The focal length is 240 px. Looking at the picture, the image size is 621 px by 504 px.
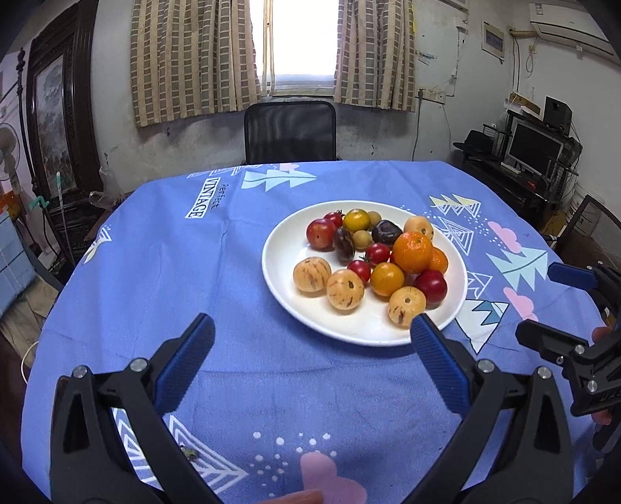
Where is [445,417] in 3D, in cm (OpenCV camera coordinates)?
(12.3, 15.3, 15.7)

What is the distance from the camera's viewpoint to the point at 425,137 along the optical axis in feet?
4.273

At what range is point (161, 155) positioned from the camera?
1.125m

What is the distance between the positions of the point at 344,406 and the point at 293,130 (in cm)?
109.0

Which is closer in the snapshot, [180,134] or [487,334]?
[487,334]

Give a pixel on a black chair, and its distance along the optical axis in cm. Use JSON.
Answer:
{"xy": [290, 131], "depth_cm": 101.0}

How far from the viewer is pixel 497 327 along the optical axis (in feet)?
0.730

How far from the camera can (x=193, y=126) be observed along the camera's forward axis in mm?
1075

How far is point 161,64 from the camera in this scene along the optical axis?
756mm

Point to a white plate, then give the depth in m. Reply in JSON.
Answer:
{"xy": [350, 326], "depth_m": 0.237}

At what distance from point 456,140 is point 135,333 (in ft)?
6.068

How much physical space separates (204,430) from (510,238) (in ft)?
1.821

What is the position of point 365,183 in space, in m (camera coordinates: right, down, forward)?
(0.120, -0.149, 0.502)

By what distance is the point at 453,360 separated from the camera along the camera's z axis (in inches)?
2.72

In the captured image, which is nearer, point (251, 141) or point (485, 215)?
point (485, 215)

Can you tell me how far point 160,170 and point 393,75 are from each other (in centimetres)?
140.1

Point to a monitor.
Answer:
(533, 147)

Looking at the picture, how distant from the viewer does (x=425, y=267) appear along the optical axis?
243 mm

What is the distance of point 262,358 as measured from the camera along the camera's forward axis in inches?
8.35
